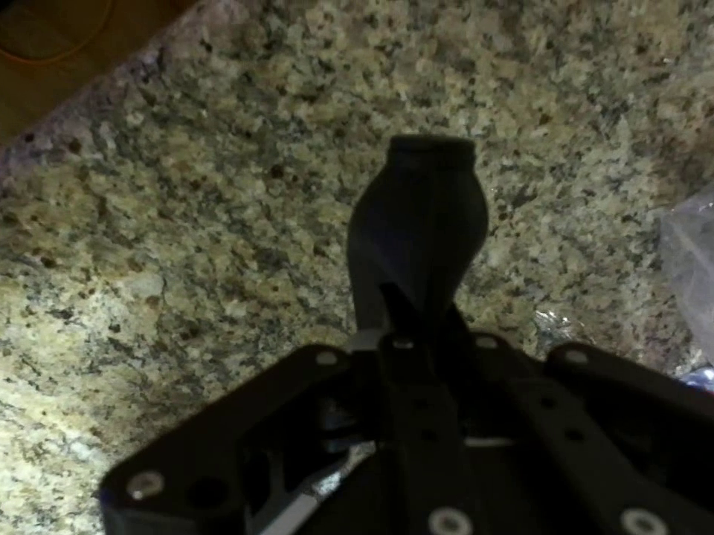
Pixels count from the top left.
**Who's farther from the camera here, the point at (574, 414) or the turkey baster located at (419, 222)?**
the turkey baster located at (419, 222)

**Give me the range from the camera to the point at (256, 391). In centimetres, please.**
approx. 10.7 cm

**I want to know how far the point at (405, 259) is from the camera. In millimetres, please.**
approx. 141 mm

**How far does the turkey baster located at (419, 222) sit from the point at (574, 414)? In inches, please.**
approx. 2.3 in

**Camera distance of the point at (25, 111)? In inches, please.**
approx. 40.2 in

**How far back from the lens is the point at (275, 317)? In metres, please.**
approx. 0.281 m

